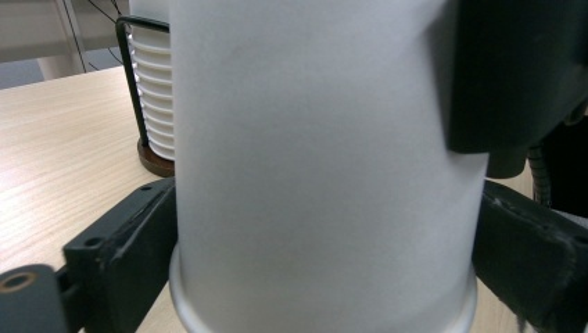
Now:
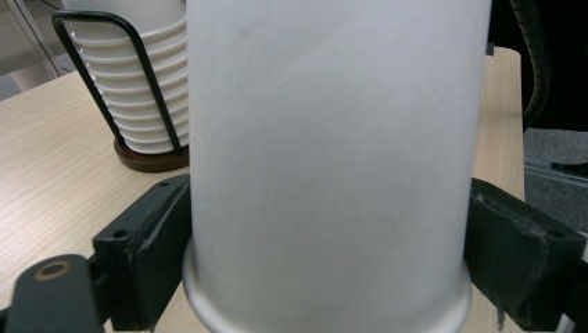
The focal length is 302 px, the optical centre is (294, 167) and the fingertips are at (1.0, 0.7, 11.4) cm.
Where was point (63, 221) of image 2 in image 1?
[74, 210]
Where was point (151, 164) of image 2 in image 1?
[169, 170]
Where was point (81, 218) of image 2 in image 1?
[93, 209]
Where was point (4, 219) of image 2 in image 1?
[6, 202]
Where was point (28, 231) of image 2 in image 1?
[35, 214]
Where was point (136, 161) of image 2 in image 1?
[157, 165]
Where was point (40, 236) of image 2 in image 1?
[49, 221]
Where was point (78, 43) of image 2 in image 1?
[133, 45]
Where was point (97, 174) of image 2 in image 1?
[116, 169]
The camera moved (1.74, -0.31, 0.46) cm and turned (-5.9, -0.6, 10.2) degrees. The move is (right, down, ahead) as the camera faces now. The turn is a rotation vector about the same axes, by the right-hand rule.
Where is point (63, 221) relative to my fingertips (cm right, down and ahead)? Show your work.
Match in image 1: (74, 210)
Lens distortion: small
Without the rotation = (74, 210) rotated by (5.9, 0.6, -10.2) degrees = (90, 216)
Shift in x = 90 - 63 = 27 px
Pixels from centre = 90 - 294 = -204 px
Depth = (focal length · move right - pixels from centre · move ahead) / shift = (302 · 1.74 - (-204) · 0.46) / 27 = (525.48 - (-93.84)) / 27 = 619.32 / 27 = 22.9 cm
Right of the camera ≈ -17.7 cm
Down from the camera ≈ 4.2 cm
From the fingertips = (right, down, depth) - fingertips = (-17.7, 4.2, 22.9) - (1.0, 0.7, 11.4) = (-18.7, 3.5, 11.5) cm
Would the fingertips close on that exact spot? no
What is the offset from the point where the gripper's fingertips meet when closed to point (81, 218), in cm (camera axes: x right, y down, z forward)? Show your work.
Match in image 1: (93, 209)
Lens distortion: small
Without the rotation = (93, 209) rotated by (5.9, 0.6, -10.2) degrees = (108, 211)
Shift in x = 108 - 81 = 27 px
Pixels from centre = 108 - 294 = -186 px
Depth = (focal length · move right - pixels from centre · move ahead) / shift = (302 · 1.74 - (-186) · 0.46) / 27 = (525.48 - (-85.56)) / 27 = 611.04 / 27 = 22.6 cm
Right of the camera ≈ -16.1 cm
Down from the camera ≈ 3.9 cm
From the fingertips = (right, down, depth) - fingertips = (-16.1, 3.9, 22.6) - (1.0, 0.7, 11.4) = (-17.1, 3.2, 11.2) cm
Would the fingertips close on that exact spot? no
